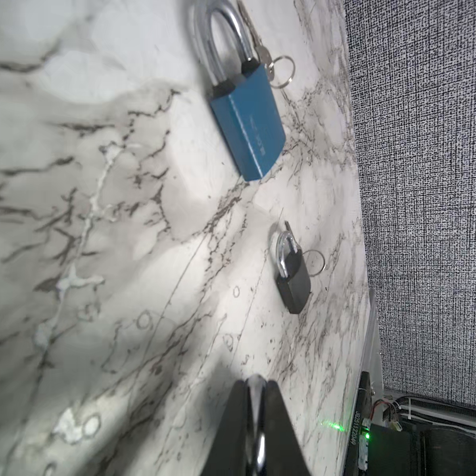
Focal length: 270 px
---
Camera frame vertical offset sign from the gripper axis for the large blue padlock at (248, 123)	Up
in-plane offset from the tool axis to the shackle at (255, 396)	0.00 metres to the right / 0.01 metres up
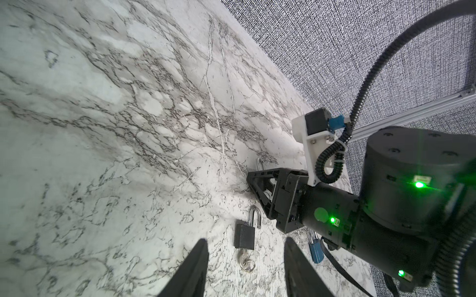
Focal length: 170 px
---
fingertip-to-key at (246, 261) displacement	0.00 metres to the right / 0.14 metres down / 0.08 metres forward
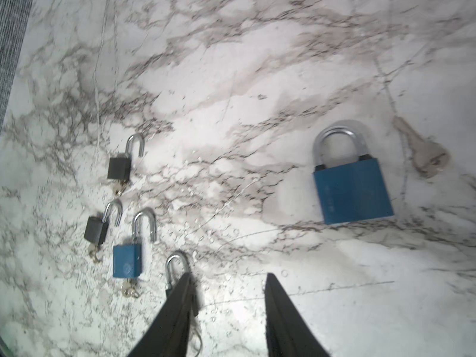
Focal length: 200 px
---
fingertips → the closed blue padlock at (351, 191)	0.11 metres
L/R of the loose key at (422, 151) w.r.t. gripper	Right
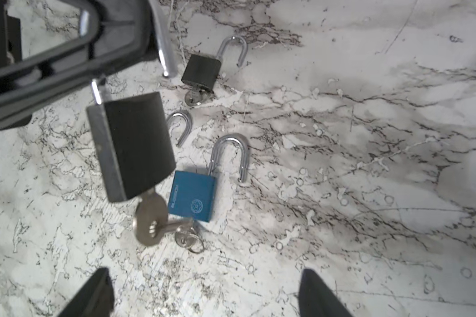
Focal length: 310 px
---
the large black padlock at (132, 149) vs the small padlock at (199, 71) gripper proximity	The large black padlock
